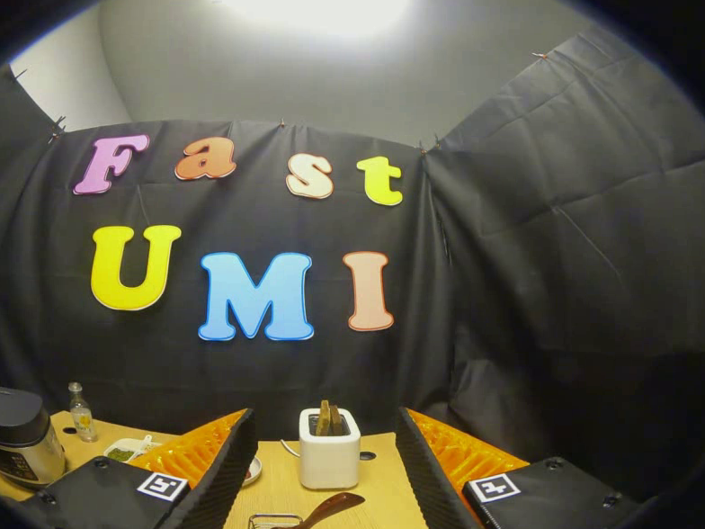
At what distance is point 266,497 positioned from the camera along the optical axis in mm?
360

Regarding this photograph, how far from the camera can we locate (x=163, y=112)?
208.4 cm

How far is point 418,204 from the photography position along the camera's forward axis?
47.38 inches

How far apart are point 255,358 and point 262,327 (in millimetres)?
112

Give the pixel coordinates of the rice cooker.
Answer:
(5,432)

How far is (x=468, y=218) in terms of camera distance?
3.215 ft

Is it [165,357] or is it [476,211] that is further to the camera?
[476,211]

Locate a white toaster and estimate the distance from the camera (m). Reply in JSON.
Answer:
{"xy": [329, 453], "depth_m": 0.417}

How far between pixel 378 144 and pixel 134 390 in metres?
1.545

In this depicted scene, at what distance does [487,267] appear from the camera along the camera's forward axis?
0.864 m

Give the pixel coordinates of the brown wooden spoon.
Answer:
(317, 515)

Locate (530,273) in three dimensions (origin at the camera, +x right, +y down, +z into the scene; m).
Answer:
(0.502, 0.016, 0.691)

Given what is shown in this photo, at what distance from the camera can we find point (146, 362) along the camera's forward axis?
2.188 feet

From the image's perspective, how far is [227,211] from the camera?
91.7 cm

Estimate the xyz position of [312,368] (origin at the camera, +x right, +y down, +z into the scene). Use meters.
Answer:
(-0.124, 0.373, 0.844)

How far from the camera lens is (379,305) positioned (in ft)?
3.216

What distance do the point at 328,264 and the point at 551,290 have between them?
0.711 metres

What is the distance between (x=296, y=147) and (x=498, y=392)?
4.217 ft

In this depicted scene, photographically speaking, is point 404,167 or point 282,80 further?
point 282,80

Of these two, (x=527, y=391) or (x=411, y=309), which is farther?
(x=411, y=309)

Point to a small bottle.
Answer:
(81, 410)
